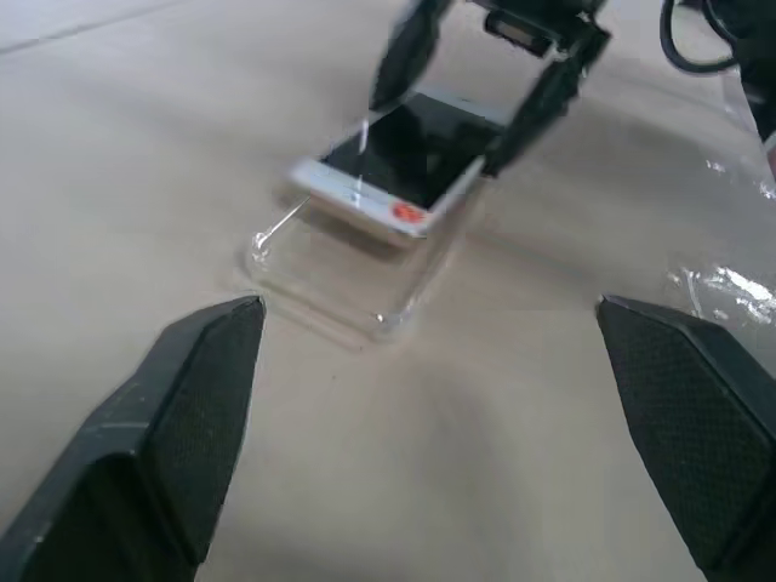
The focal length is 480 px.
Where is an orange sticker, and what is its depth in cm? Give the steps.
Position in the image: (410, 215)
Endpoints: (393, 206), (421, 220)
Size in pixels = √((421 − 393)² + (220 − 206)²) = 31 px
Physical size ≈ 1.2 cm
Depth = focal length × physical size / size in pixels = 480 × 1.2 / 31 = 18.6 cm
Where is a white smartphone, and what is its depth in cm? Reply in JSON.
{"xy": [394, 176], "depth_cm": 18.8}
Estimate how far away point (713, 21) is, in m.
0.266
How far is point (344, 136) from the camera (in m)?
0.206
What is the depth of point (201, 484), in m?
0.068
